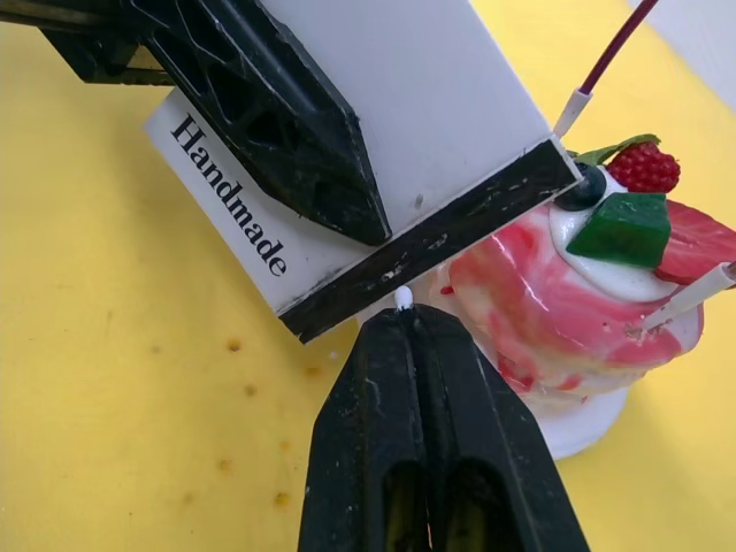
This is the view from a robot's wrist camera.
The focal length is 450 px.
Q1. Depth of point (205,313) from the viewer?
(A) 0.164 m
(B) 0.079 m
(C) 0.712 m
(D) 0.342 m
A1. (A)

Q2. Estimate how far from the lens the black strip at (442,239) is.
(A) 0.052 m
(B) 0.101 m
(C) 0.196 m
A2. (B)

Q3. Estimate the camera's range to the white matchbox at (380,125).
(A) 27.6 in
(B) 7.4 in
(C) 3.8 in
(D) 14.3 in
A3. (C)

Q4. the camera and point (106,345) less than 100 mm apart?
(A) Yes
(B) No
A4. (B)

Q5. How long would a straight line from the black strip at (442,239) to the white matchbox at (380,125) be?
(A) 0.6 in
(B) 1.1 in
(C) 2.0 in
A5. (B)

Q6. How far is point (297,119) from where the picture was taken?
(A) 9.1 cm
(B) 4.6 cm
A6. (A)

